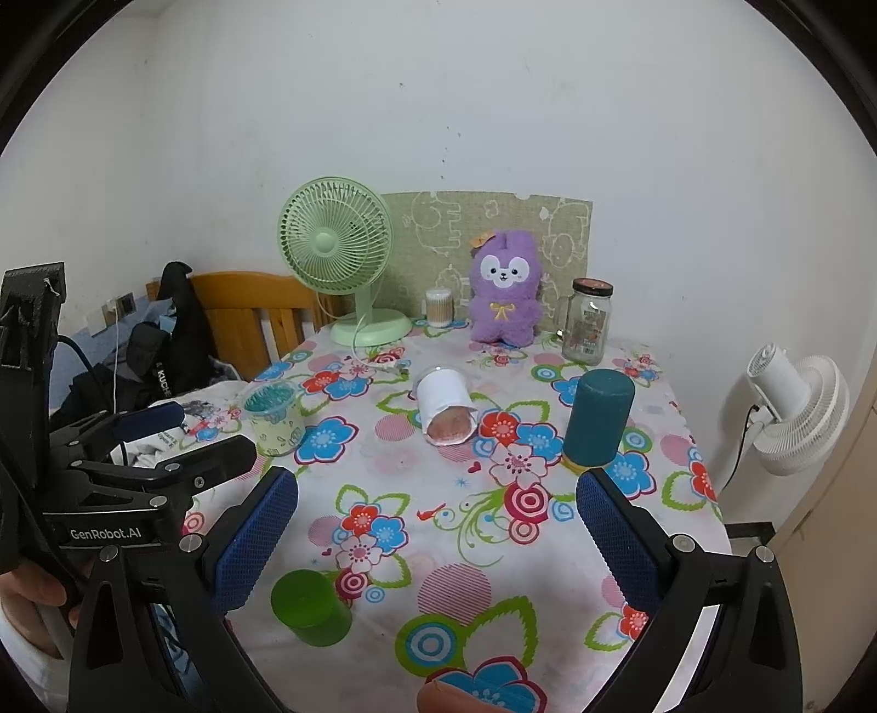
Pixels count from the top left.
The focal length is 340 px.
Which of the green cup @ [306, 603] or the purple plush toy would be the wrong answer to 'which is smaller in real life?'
the purple plush toy

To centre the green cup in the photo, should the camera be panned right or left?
left

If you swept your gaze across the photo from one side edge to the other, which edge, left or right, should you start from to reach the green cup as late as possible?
right

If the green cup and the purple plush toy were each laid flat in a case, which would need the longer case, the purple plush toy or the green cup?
the purple plush toy

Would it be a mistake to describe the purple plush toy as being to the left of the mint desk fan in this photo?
yes

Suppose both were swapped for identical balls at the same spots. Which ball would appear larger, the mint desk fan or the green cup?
the green cup

